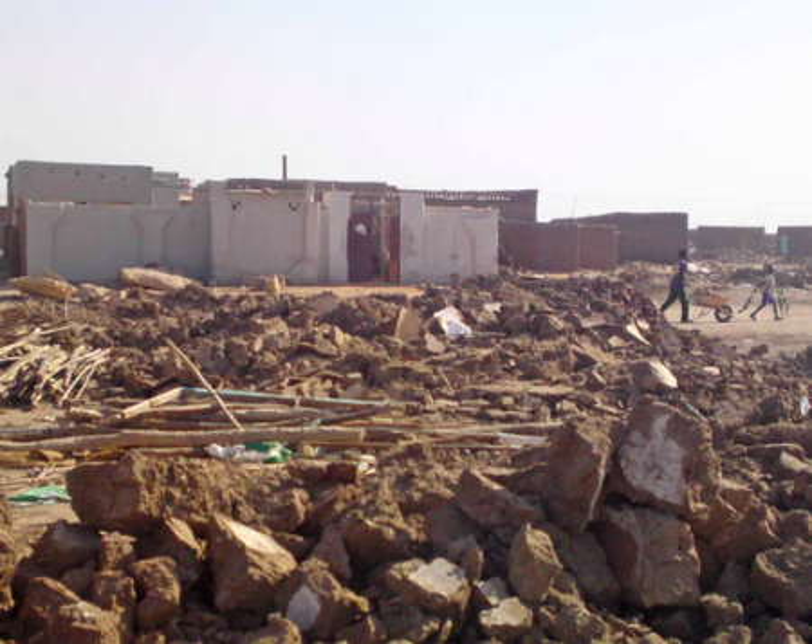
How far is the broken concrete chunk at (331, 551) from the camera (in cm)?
441.8
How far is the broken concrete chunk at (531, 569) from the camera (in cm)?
437.9
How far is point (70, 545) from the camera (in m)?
4.395
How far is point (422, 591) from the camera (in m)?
4.246
